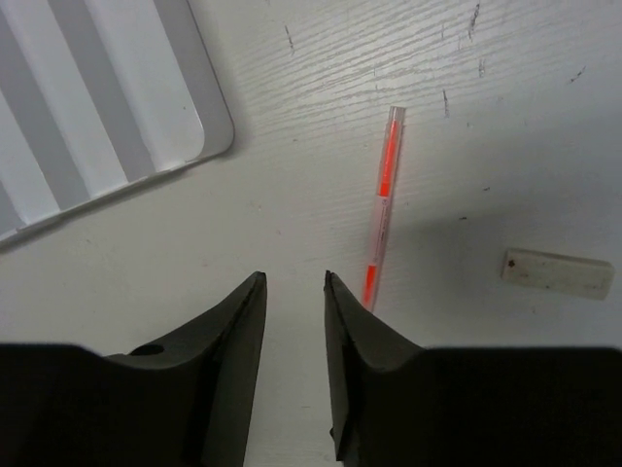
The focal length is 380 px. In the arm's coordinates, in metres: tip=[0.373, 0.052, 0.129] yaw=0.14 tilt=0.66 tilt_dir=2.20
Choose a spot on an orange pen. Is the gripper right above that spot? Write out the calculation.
Orange pen: pixel (396, 114)
Going straight down, the gripper lands at: (364, 213)
Offset right in the picture ≈ 0.018 m
Offset up in the picture ≈ 0.063 m
Picture right, in the arm's axes = (cos(yaw), sin(yaw)) = (cos(0.14), sin(0.14)) = (0.990, 0.140)
Picture up, in the arm's axes = (-sin(yaw), cos(yaw)) = (-0.140, 0.990)
Move = offset right × picture right + offset up × picture up = 0.018 × (0.990, 0.140) + 0.063 × (-0.140, 0.990) = (0.009, 0.065) m
Target = tip + move = (0.373, 0.052) + (0.009, 0.065) = (0.382, 0.117) m
Distance to move = √(0.009² + 0.065²) = 0.066 m
Lined up (within 0.02 m)? 0.066 ≥ 0.02, so no
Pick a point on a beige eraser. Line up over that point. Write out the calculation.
Beige eraser: pixel (567, 274)
Going straight down, the gripper lands at: (364, 213)
Offset right in the picture ≈ 0.122 m
Offset up in the picture ≈ -0.023 m
Picture right, in the arm's axes = (cos(yaw), sin(yaw)) = (cos(0.14), sin(0.14)) = (0.990, 0.140)
Picture up, in the arm's axes = (-sin(yaw), cos(yaw)) = (-0.140, 0.990)
Move = offset right × picture right + offset up × picture up = 0.122 × (0.990, 0.140) + (-0.023) × (-0.140, 0.990) = (0.124, -0.006) m
Target = tip + move = (0.373, 0.052) + (0.124, -0.006) = (0.497, 0.046) m
Distance to move = √(0.124² + (-0.006)²) = 0.124 m
Lined up before moving (within 0.02 m)? 0.124 ≥ 0.02, so no
